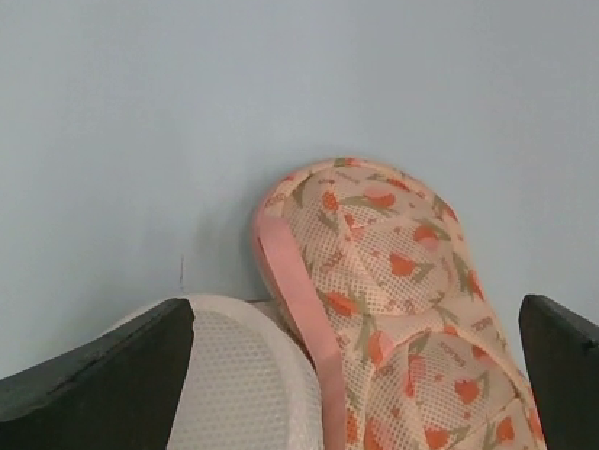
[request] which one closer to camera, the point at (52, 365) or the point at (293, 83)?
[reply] Going with the point at (52, 365).
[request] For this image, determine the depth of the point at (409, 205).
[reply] I'd say 445 mm.
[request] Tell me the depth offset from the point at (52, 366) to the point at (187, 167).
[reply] The point at (187, 167) is farther by 362 mm.
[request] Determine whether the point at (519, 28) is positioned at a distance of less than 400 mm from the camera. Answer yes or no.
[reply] no
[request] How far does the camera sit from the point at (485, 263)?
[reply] The depth is 477 mm.
